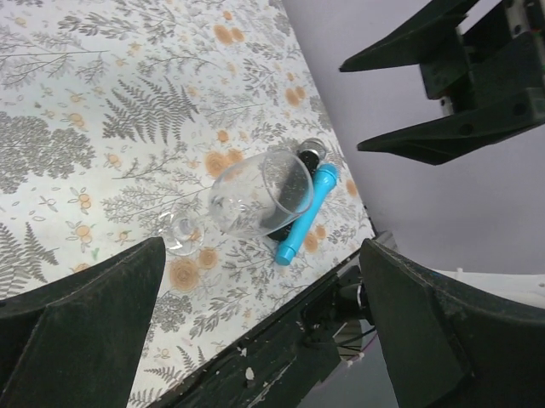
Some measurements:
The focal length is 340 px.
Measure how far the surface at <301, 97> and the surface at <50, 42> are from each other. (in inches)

About 18.4in.

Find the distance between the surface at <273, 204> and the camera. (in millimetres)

About 279mm.

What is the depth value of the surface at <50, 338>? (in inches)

About 2.8in.

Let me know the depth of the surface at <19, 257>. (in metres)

About 0.307m.

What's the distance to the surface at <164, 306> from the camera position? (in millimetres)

About 389mm.

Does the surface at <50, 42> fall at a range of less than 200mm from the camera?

No.

